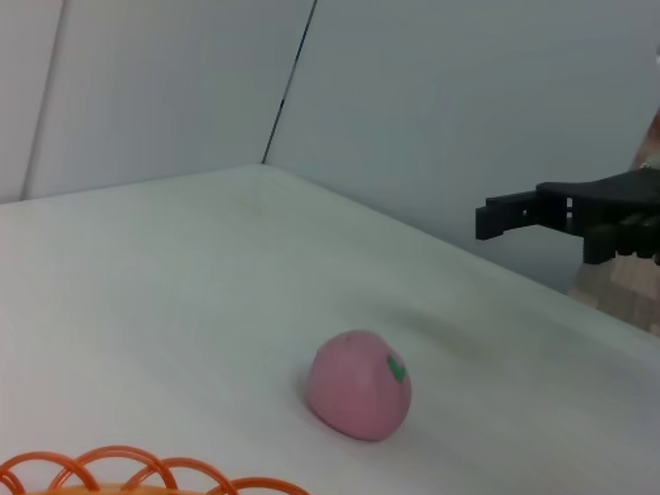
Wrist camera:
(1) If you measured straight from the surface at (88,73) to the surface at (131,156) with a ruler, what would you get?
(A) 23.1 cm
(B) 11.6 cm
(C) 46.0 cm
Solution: B
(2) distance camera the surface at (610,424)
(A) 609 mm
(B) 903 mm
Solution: A
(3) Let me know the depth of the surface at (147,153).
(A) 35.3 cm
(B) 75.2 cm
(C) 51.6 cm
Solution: B
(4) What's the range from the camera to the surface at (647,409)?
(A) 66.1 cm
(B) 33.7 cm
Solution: A
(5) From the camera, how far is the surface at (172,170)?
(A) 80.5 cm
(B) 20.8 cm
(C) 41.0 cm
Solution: A
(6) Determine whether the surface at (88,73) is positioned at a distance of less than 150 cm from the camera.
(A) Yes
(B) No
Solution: A
